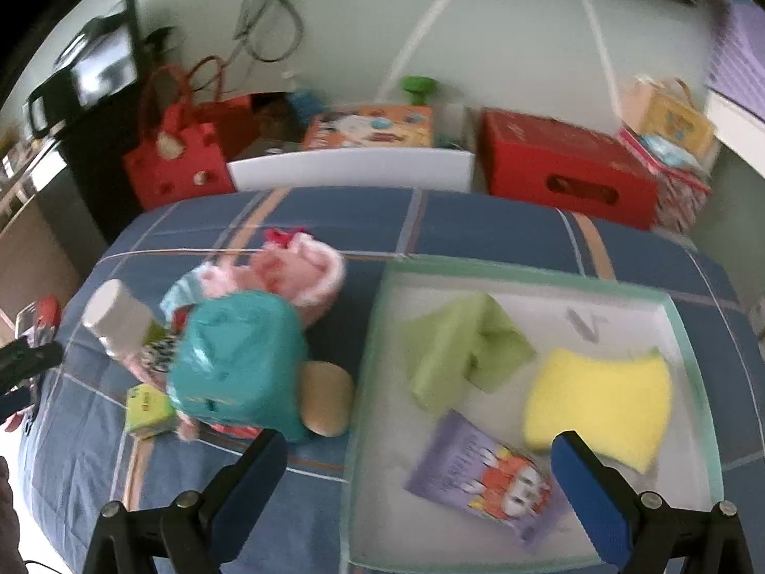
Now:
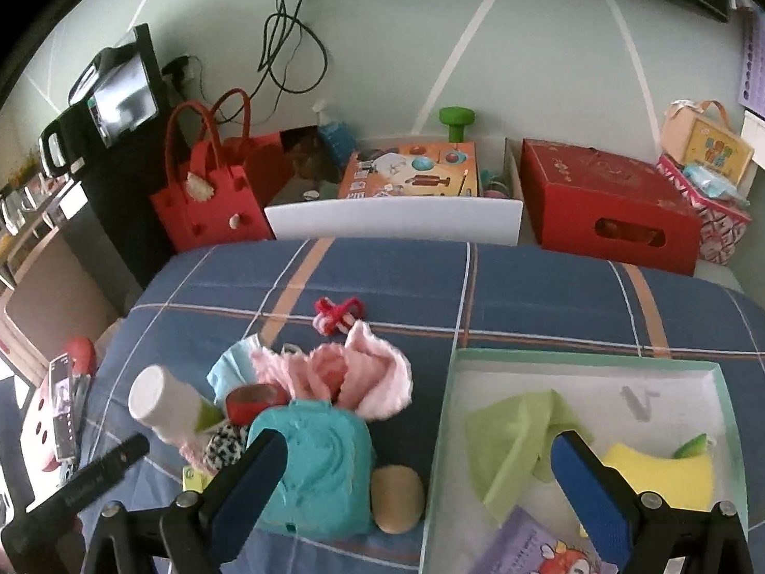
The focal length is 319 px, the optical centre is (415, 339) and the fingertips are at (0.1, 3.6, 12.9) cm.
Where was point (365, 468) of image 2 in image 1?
[291, 351]
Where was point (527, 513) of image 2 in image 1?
[464, 417]
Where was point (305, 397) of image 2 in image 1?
[243, 291]
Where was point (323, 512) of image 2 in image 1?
[243, 385]
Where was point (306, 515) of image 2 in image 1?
[226, 389]
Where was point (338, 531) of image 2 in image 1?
[255, 406]
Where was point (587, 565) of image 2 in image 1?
[536, 475]
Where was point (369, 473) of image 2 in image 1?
[296, 362]
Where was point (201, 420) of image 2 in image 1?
[149, 335]
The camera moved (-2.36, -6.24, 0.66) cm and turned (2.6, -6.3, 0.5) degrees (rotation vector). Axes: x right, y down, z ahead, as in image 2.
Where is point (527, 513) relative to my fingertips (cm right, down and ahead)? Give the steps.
Same point in image 1: (464, 417)
Lens distortion: too large to triangulate
Depth by eye ≈ 19.3 cm
Right of the camera ≈ 8.0 cm
Down from the camera ≈ 12.4 cm
Offset = (right, down, depth) - fingertips = (8.0, 12.4, 19.3) - (0.1, 3.6, 12.9) = (7.9, 8.8, 6.4) cm
Between the fingers? no
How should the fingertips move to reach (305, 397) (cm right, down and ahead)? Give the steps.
Same point in image 1: (243, 291)
Lens distortion: too large to triangulate
Depth by eye ≈ 20.4 cm
Right of the camera ≈ -7.4 cm
Down from the camera ≈ 3.9 cm
Offset = (right, down, depth) - fingertips = (-7.4, 3.9, 20.4) - (0.1, 3.6, 12.9) = (-7.5, 0.3, 7.5) cm
Between the fingers? no
